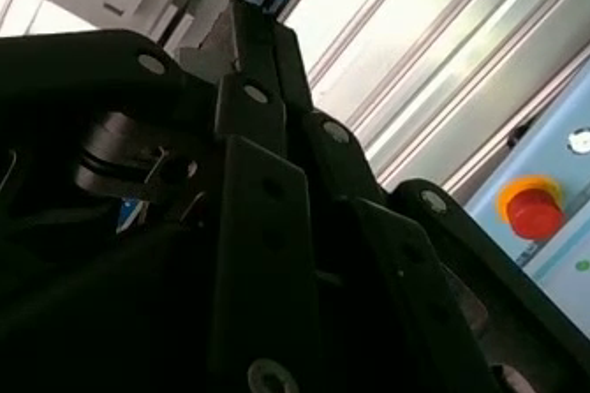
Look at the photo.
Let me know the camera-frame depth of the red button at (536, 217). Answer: 15.4in
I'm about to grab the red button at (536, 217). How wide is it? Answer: 1.1in
